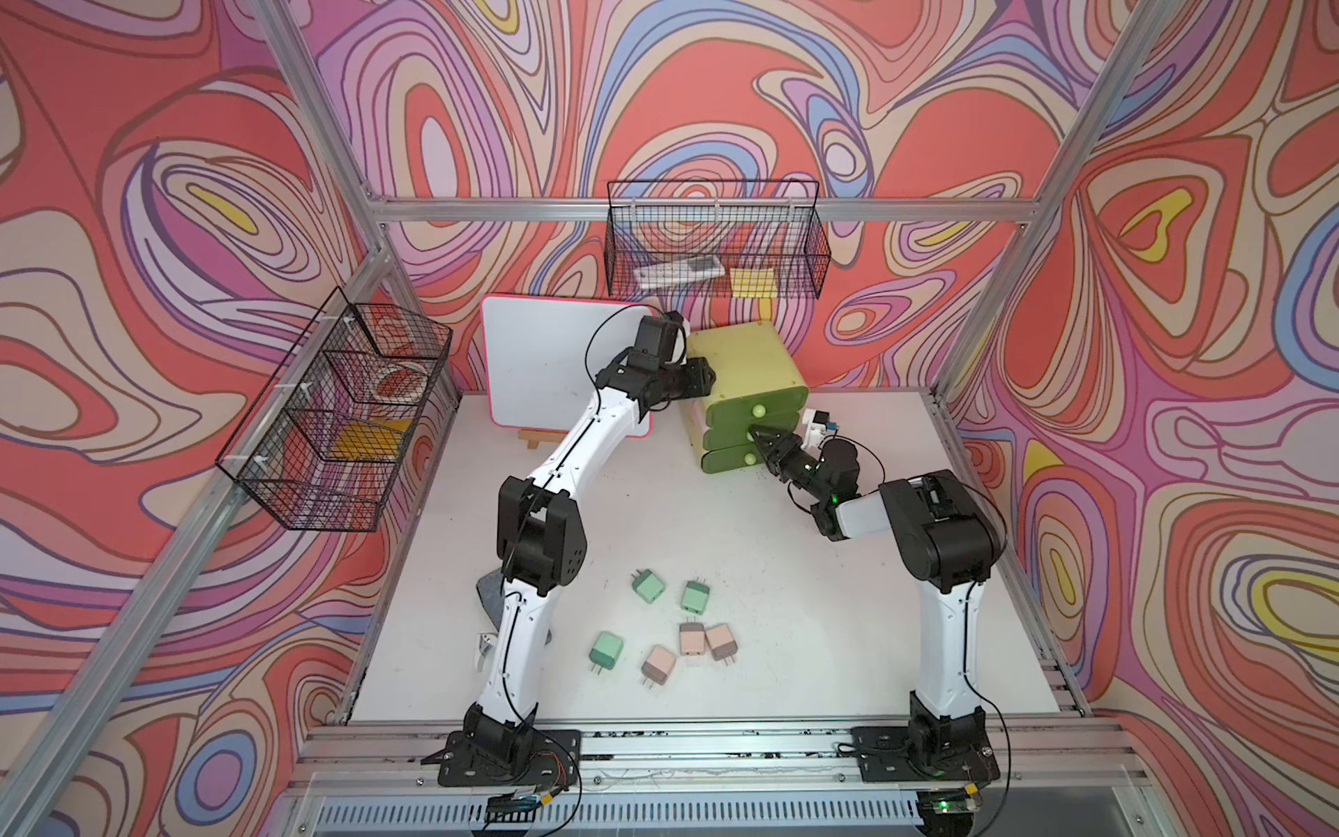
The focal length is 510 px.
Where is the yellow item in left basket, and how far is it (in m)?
(356, 439), 0.727 m
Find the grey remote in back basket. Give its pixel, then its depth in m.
(679, 271), 0.905 m
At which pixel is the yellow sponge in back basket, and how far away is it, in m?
(763, 281), 0.927 m
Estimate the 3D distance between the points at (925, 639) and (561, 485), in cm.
49.3
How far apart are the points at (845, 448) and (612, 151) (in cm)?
63.0
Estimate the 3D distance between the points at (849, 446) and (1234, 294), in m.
0.479
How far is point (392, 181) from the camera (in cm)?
88.2
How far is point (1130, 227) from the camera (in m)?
0.745
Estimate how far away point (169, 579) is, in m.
0.535
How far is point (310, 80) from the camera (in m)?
0.746
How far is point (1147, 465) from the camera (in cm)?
71.4
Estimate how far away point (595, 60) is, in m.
0.762
